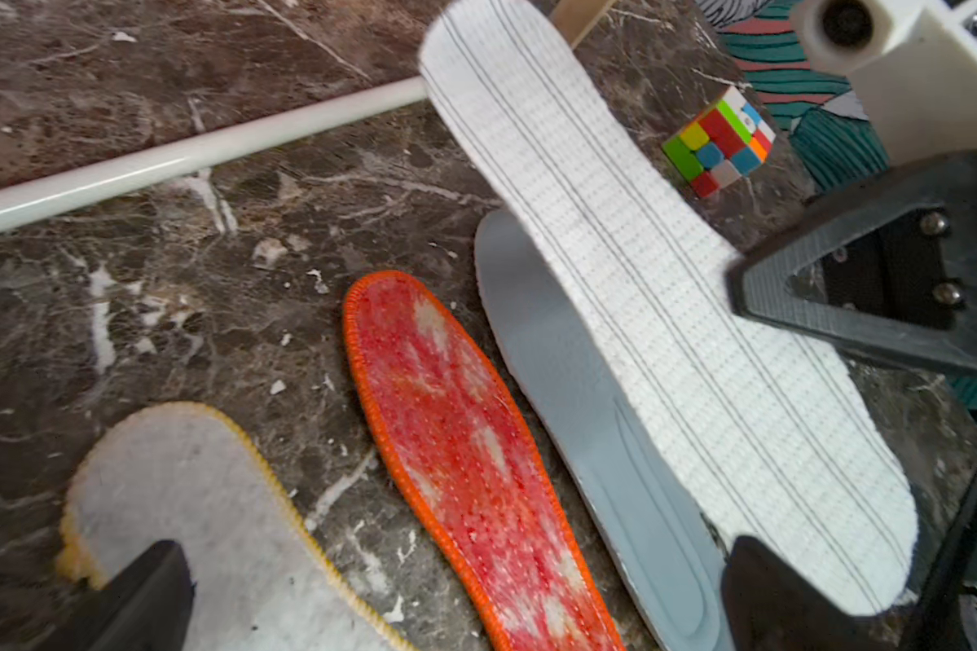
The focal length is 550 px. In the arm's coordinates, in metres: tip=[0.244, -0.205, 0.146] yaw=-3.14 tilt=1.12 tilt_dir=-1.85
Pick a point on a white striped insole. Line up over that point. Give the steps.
White striped insole: pixel (657, 255)
Where the gripper would land: (270, 603)
Gap right in the picture: about 0.069 m
Gap up in the picture: about 0.081 m
Picture right, in the arm's axes = (cos(yaw), sin(yaw)) = (cos(-3.14), sin(-3.14)) = (-1.000, -0.002)
Picture up, in the arm's axes = (-sin(yaw), cos(yaw)) = (0.002, -1.000)
Move = gap right * picture right + gap up * picture up = 0.069 * (-1.000, -0.002) + 0.081 * (0.002, -1.000) = (-0.069, -0.081) m
Goal = tip + move = (0.244, -0.205) + (-0.069, -0.081) = (0.175, -0.286) m
Length of the move = sqrt((-0.069)^2 + (-0.081)^2) = 0.106 m
Lined up to begin with (within 0.02 m)? 0.106 >= 0.02, so no
